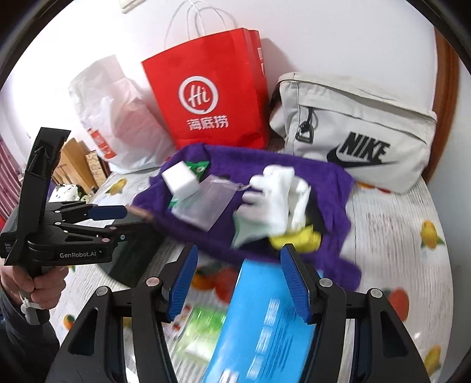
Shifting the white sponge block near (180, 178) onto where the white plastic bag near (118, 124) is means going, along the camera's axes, 16.6 cm to the left, 13.2 cm up and 0.4 cm back.
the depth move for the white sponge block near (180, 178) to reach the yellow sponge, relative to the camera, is closer
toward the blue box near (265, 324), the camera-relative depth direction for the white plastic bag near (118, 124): closer
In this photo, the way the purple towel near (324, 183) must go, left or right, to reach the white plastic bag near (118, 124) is left.
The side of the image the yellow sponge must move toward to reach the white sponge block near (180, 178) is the left.
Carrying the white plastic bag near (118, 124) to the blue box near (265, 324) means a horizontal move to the right in the frame.
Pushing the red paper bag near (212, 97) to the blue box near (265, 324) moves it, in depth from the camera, closer
